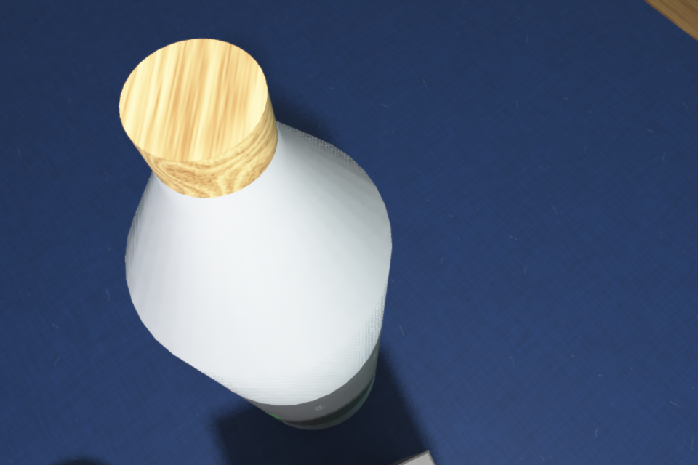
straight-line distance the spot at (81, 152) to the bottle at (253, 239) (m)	0.397
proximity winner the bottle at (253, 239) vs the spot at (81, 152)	bottle at (253, 239)
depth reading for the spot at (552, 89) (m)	0.488
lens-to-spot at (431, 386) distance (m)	0.394
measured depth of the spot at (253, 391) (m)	0.202
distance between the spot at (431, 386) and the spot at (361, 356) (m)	0.187
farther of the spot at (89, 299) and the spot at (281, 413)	spot at (89, 299)
